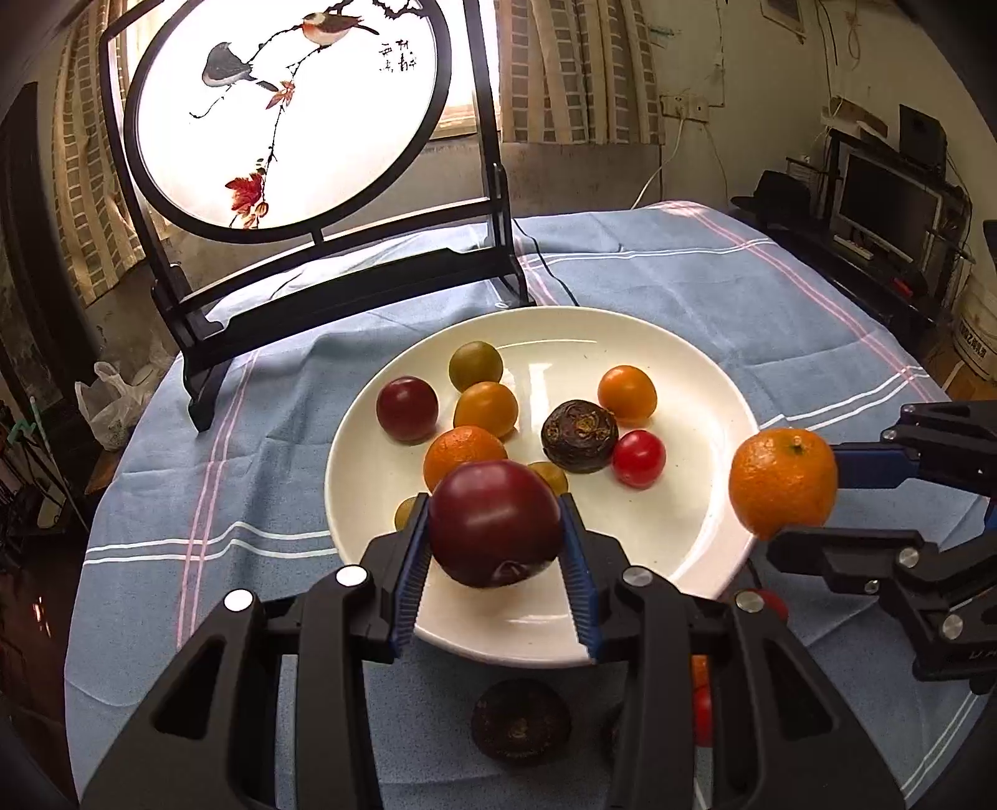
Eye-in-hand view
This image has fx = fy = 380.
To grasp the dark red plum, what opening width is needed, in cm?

Roughly 3.6 cm.

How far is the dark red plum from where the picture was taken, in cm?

I'd estimate 9.2 cm.

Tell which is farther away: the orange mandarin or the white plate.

I think the white plate.

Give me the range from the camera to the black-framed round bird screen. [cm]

21.1 cm from the camera.

